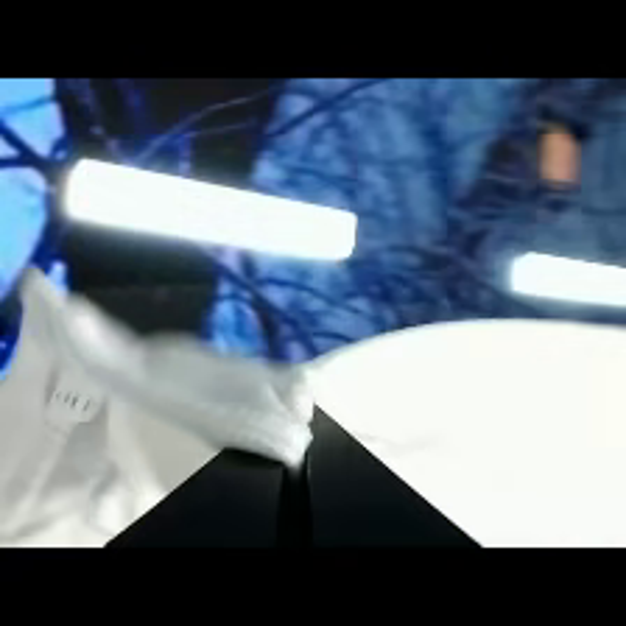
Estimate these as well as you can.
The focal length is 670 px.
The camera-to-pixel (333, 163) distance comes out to 360 millimetres.
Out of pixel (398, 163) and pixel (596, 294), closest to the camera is pixel (398, 163).
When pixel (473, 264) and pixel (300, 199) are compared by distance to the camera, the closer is pixel (300, 199).
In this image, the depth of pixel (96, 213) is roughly 305 millimetres.
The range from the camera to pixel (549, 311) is 441 millimetres.
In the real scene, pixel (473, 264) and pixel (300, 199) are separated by 123 millimetres, point to point.
